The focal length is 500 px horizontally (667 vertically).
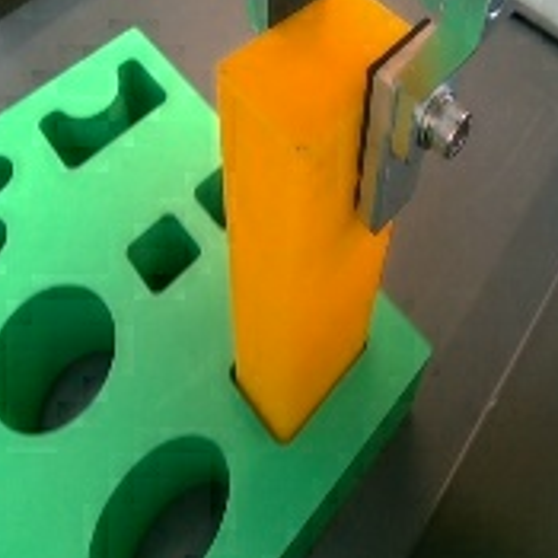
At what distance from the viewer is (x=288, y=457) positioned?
19.2 cm

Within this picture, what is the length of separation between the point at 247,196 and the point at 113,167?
14.9cm

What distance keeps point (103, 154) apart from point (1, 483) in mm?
127

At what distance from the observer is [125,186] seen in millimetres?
253

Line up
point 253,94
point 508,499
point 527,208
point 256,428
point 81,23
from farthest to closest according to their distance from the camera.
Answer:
point 81,23
point 527,208
point 508,499
point 256,428
point 253,94

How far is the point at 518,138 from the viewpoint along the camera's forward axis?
1.073 feet

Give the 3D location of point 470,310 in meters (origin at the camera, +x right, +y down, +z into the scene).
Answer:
(0.107, 0.013, 0.275)

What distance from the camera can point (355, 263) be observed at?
0.514 ft

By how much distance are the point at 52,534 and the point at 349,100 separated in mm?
156

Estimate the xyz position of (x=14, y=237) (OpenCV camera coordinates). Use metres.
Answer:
(-0.125, -0.015, 0.240)

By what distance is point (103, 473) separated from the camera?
195 millimetres

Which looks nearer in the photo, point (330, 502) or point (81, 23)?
point (330, 502)

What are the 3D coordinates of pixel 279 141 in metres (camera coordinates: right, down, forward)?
(0.000, -0.023, 0.111)

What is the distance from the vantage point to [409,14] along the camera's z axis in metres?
0.384

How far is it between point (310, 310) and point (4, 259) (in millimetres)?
161

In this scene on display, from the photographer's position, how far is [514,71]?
354mm

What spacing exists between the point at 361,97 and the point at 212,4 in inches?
12.41

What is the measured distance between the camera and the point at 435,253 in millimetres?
292

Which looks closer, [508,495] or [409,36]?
[409,36]

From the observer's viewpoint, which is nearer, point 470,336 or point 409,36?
point 409,36

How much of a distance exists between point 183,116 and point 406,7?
0.704 feet

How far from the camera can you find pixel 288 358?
0.521 feet

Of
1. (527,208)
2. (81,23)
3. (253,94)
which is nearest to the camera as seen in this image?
(253,94)
